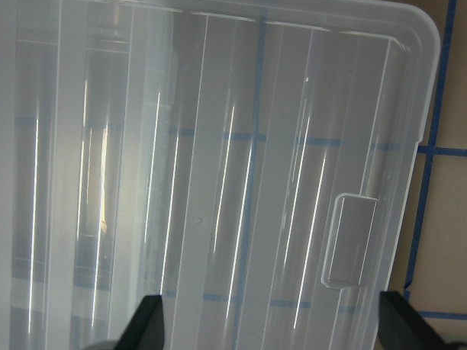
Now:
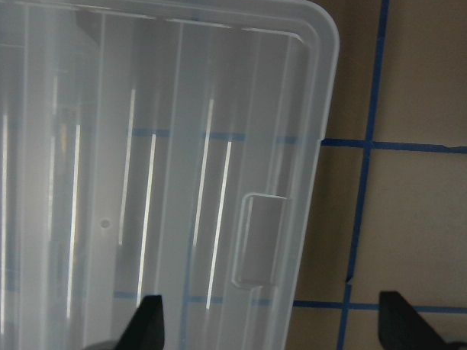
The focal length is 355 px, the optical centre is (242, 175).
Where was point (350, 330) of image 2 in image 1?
hidden
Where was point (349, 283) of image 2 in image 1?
[408, 289]
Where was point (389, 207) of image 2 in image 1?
[450, 214]
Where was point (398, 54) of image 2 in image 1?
[464, 61]
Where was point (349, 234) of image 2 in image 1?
[409, 240]
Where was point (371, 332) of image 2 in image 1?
hidden
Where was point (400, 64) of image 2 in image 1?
[465, 71]
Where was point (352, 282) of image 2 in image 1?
[410, 289]
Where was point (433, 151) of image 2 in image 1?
out of view
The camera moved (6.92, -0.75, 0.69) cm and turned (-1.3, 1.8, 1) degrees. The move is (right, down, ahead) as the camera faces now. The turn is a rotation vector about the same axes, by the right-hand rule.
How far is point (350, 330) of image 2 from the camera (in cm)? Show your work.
Match in image 1: hidden, so can't triangulate
Depth ≈ 52.8 cm
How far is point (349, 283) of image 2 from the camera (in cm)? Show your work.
Match in image 1: (408, 289)
Lens distortion: small
Without the rotation = (408, 289) rotated by (1.3, -1.8, -1) degrees = (395, 276)
Shift in x = 395 - 349 = 46 px
Pixels from centre = 395 - 242 = 153 px
Depth = (focal length × move right - pixels from centre × move ahead) / shift = (355 × 6.92 - 153 × 0.69) / 46 = (2456.6 - 105.57) / 46 = 2351.03 / 46 = 51.1 cm
